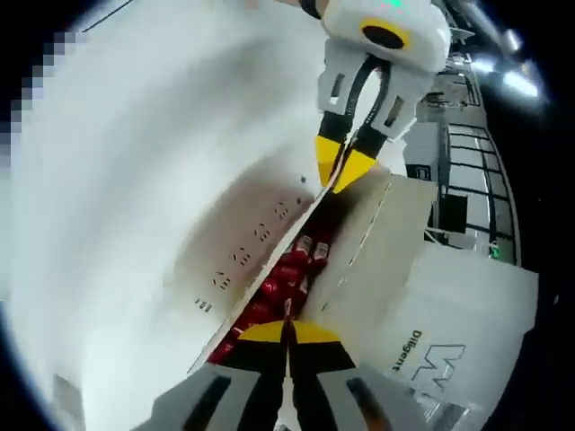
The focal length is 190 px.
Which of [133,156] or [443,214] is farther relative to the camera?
[443,214]

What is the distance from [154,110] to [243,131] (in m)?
0.113

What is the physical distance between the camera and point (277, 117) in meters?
0.229

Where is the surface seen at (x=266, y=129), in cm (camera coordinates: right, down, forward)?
(-2.9, -13.6, 22.4)

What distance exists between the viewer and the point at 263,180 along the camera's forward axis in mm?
240

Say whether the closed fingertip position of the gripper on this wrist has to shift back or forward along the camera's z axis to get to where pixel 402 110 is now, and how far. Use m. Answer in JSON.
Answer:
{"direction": "back", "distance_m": 0.032}

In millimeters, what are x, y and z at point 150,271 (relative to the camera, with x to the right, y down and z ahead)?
(-154, 44, 169)

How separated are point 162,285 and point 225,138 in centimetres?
18.8

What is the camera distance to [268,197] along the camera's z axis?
0.819ft

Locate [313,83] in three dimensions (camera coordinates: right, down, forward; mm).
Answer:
(43, -256, 251)

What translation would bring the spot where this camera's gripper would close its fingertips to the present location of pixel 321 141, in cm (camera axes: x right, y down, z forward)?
(1.5, -12.8, 0.9)

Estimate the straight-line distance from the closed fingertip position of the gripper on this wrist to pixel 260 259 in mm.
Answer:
145

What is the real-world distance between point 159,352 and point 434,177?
225.9cm

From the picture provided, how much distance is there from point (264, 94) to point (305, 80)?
0.318ft

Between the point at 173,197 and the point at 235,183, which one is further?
the point at 235,183

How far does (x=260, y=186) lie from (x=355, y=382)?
0.753 ft

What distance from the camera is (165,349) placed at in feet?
0.613

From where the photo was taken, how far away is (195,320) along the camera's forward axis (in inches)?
8.41

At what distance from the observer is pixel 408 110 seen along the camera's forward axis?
94mm

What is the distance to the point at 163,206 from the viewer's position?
0.553 feet

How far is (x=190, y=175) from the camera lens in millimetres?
180

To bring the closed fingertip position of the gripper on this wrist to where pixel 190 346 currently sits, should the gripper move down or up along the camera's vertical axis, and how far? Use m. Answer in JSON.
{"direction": "down", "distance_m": 0.109}

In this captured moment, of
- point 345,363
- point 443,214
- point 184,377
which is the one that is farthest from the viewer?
point 443,214

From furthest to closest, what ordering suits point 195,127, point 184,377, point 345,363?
point 184,377, point 195,127, point 345,363

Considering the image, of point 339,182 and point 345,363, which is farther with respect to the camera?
point 339,182

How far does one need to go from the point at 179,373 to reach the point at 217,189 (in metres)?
0.287

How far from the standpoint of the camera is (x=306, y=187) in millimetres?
290
